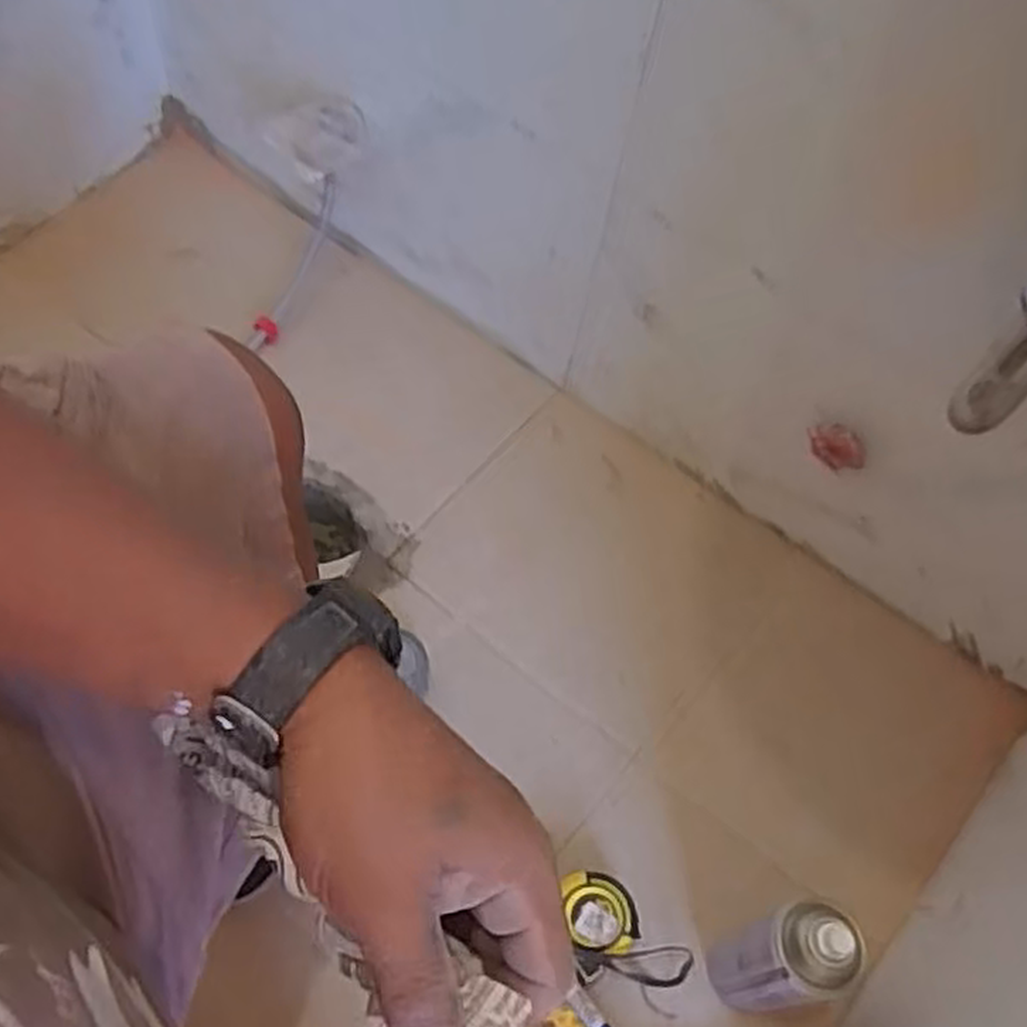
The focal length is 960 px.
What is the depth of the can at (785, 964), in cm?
69.9
